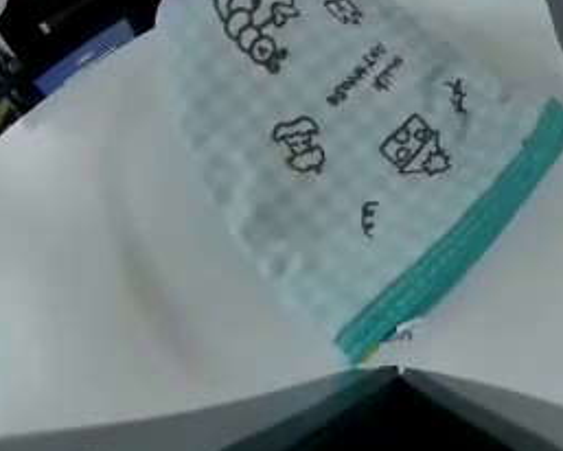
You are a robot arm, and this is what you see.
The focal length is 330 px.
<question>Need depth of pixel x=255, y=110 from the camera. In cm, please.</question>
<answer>Looks like 13.2cm.</answer>
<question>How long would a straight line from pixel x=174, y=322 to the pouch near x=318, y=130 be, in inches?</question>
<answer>~4.1in</answer>
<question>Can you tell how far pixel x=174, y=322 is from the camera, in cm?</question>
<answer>That's 15.1cm.</answer>
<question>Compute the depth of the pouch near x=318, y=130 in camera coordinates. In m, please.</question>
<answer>0.129m, roughly.</answer>
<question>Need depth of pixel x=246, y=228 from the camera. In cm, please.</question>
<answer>13.6cm from the camera.</answer>
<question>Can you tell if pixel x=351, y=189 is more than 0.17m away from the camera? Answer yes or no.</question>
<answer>No</answer>
